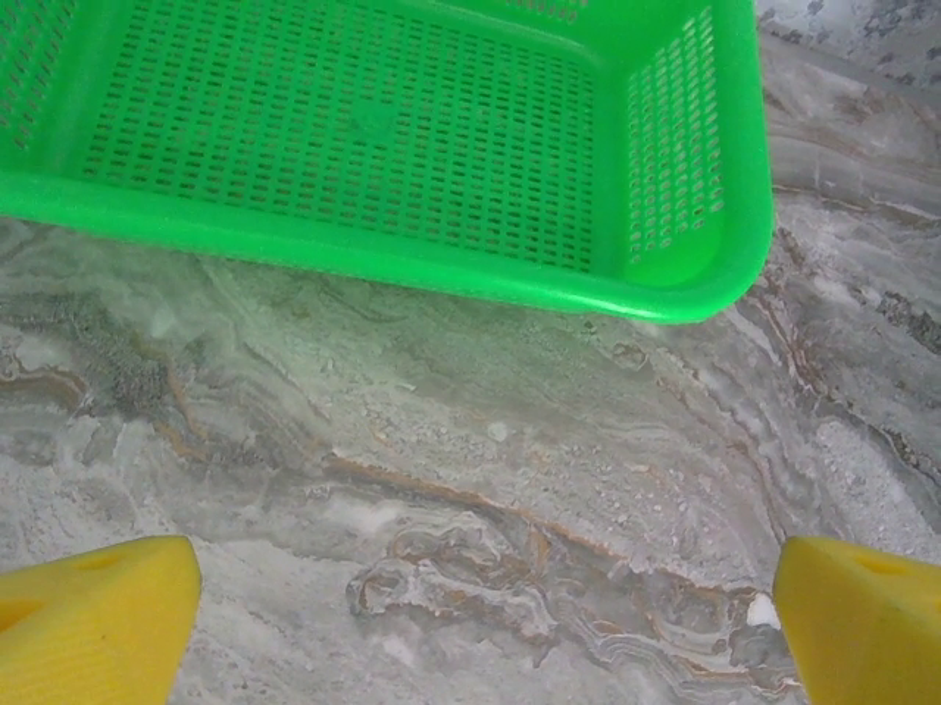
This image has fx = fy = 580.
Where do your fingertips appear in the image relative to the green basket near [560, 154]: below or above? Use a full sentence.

The fingertips appear below the green basket near [560, 154] in the image.

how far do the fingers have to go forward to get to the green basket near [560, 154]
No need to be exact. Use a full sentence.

Projected onto the approach axis, the distance from the fingertips to the green basket comes to 310 mm.

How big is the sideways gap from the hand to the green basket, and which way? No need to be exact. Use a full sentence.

Centering the tool tip on the green basket calls for a sideways translation of 47 mm right.

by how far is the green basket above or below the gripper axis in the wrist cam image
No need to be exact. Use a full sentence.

From the hand camera's perspective, the green basket is offset from the gripper centerline by 29 mm up.

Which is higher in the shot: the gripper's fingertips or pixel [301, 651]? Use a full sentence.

The gripper's fingertips are higher in the shot.

